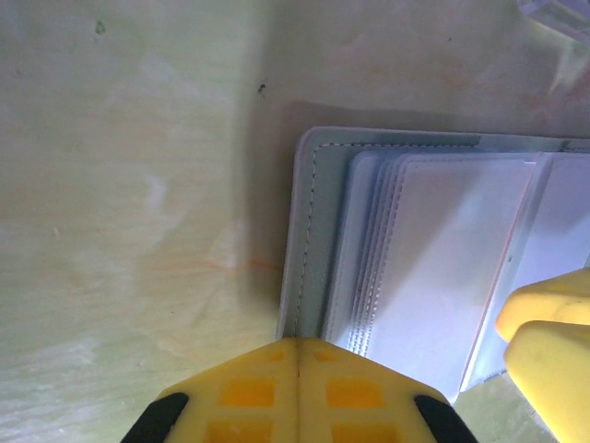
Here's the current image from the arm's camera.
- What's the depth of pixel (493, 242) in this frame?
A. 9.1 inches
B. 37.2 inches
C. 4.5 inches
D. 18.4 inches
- C. 4.5 inches
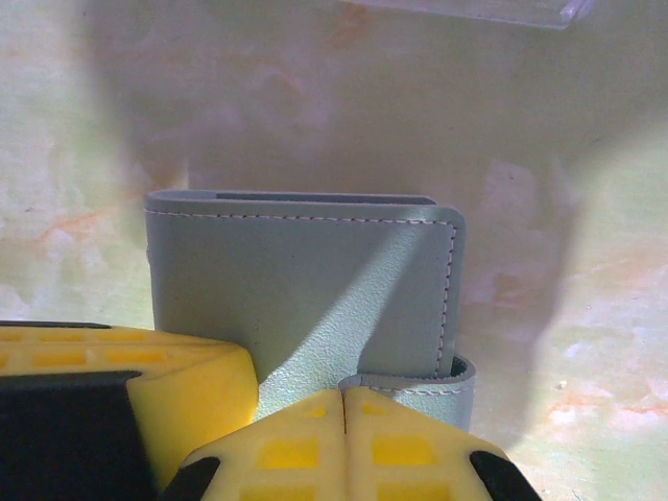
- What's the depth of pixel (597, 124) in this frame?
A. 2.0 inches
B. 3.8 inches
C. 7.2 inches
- B. 3.8 inches
